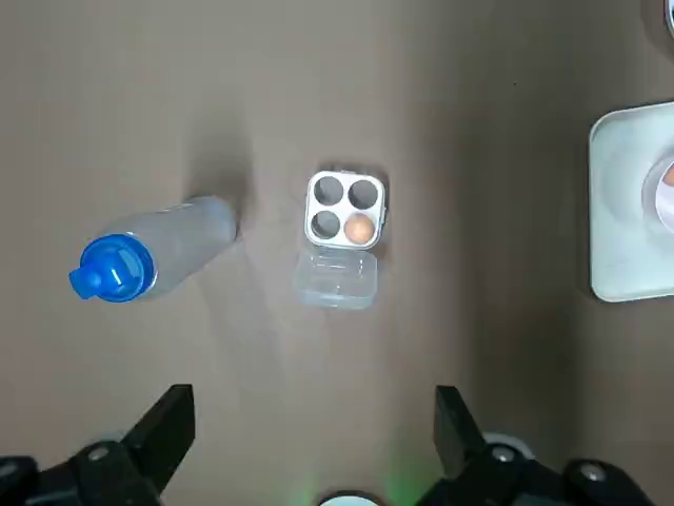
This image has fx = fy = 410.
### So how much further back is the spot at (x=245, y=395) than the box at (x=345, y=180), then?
About 12.0 centimeters further away.

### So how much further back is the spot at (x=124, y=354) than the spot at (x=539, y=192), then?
About 9.4 centimeters further away.

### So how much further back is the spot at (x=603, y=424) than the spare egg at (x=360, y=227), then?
About 10.2 centimeters further away.

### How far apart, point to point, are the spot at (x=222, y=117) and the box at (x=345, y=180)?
~19.5 centimeters

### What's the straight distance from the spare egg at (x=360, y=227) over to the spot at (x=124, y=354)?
Around 44.4 centimeters, point to point.

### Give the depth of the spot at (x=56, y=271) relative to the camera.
Approximately 63.5 centimeters.

